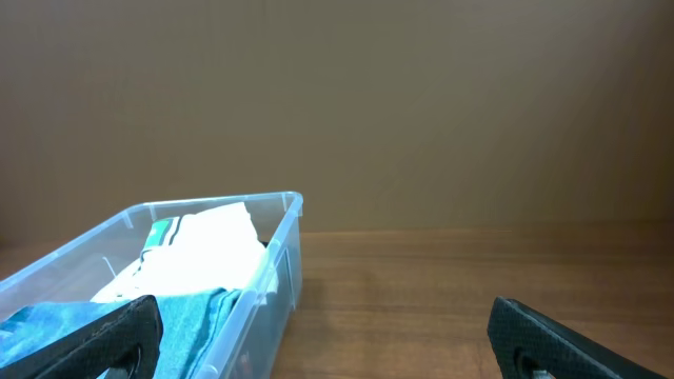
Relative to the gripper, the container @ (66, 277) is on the left.
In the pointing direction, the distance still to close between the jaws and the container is 24.3 cm.
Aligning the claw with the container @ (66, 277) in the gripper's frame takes 31.5 cm to the left and 18.9 cm down.
